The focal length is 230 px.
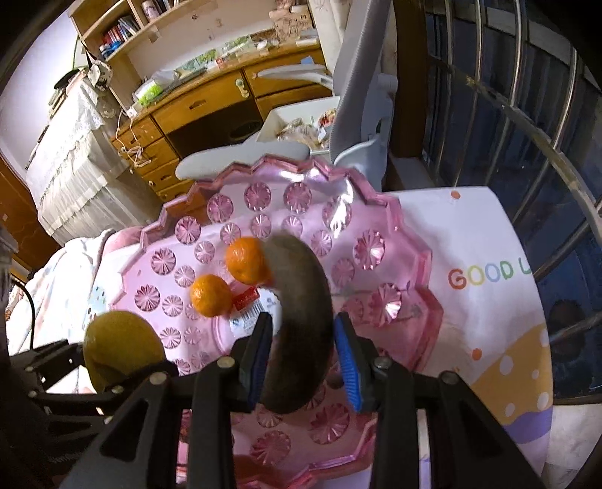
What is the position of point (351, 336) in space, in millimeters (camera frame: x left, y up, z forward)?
(-22, -33, 94)

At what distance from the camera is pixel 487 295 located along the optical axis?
15.7 cm

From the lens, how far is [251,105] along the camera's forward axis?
0.81 m

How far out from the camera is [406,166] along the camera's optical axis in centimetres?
69.2

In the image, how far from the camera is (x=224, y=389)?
0.06 m

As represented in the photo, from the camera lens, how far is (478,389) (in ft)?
0.40

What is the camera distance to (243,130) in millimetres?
1280

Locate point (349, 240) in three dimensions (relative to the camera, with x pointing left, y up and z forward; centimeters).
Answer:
(-3.7, 1.4, 17.7)

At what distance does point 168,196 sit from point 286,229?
133.7 centimetres

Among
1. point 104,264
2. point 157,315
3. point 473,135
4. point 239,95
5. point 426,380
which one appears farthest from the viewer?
point 239,95

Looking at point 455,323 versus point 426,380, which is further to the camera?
point 455,323

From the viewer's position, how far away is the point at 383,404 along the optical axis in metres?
0.06

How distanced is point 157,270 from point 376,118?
0.43 metres

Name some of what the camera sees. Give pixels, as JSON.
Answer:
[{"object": "blackened curved banana", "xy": [301, 323]}]

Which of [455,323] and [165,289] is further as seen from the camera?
[165,289]

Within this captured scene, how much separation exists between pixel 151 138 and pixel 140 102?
0.26 meters

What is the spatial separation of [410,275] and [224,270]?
178mm

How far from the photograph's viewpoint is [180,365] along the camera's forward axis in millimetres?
176
